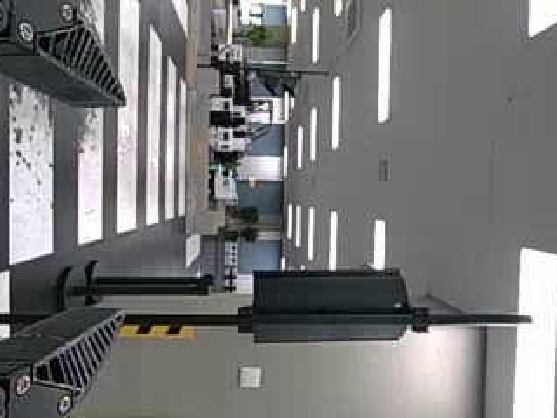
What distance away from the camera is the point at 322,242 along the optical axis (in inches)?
304.55

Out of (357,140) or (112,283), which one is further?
(357,140)

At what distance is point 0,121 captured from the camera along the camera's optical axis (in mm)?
1647

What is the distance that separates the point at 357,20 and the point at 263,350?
5121 millimetres

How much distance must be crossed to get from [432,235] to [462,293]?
0.62 meters

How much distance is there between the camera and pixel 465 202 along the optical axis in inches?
110.99

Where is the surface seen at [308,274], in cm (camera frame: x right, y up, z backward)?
(14.1, -30.8, -178.9)

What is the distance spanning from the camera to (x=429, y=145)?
3397 mm

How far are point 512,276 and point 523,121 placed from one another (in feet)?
2.98

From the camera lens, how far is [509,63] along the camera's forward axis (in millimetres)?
2369

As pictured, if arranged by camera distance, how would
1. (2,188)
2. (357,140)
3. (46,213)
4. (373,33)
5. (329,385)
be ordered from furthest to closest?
(357,140)
(373,33)
(329,385)
(46,213)
(2,188)

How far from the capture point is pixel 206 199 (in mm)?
7482

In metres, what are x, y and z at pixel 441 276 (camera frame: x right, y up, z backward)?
(1.322, -0.547, -3.133)

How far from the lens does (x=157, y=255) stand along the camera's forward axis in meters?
4.65

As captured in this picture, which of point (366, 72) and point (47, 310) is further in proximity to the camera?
point (366, 72)

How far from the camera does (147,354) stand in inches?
92.43

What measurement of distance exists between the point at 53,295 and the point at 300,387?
1630 millimetres

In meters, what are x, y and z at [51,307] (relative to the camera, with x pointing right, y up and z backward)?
(-1.331, -0.577, -2.129)

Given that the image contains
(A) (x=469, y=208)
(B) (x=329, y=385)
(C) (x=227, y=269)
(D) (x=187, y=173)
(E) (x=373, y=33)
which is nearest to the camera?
(B) (x=329, y=385)

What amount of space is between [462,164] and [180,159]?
14.432 feet

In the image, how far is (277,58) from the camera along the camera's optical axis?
1202.5 cm

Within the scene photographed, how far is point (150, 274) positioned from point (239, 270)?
8.49 meters
